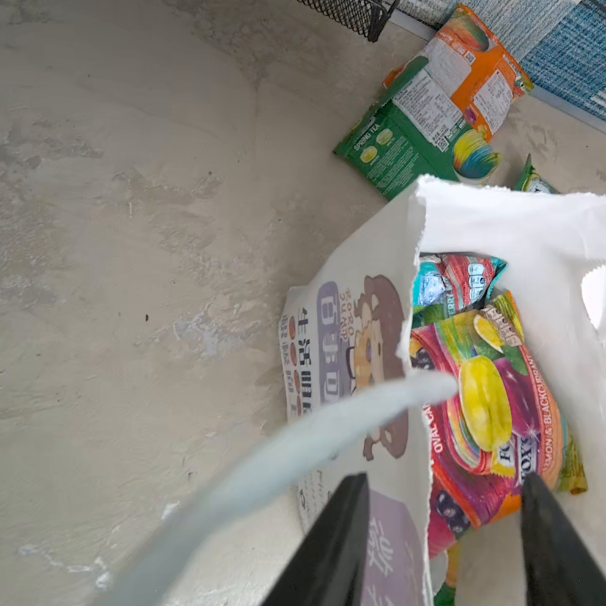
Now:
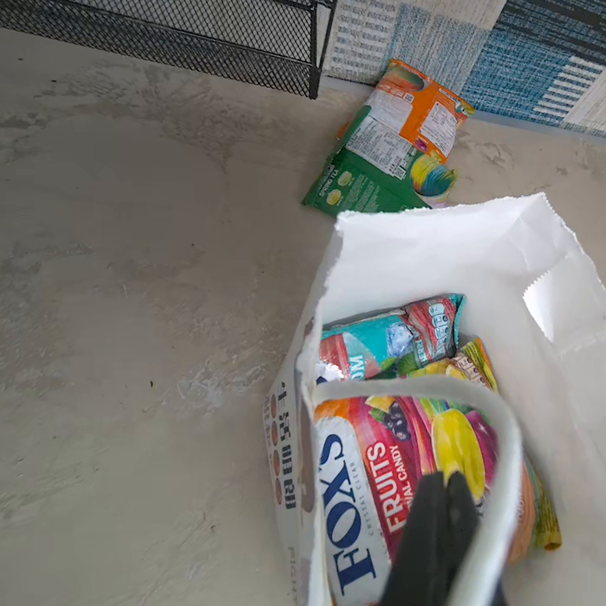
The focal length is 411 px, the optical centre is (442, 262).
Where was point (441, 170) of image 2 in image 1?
[485, 152]
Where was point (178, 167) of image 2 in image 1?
[206, 77]
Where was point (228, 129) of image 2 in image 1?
[267, 44]
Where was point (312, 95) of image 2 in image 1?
[371, 37]
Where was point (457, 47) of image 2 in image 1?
[534, 11]
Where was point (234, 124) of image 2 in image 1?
[275, 38]
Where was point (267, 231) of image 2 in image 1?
[291, 174]
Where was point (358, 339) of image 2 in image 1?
moved
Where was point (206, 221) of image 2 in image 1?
[228, 147]
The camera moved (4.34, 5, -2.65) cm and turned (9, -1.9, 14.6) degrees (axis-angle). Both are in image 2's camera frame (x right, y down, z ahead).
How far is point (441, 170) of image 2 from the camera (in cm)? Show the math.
Match in image 1: (485, 152)
Lens distortion: small, but non-square pixels can throw off triangulation
Depth ≈ 50.0 cm
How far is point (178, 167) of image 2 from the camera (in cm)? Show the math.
Match in image 1: (206, 77)
Lens distortion: small, but non-square pixels can throw off triangulation
Depth ≈ 41.5 cm
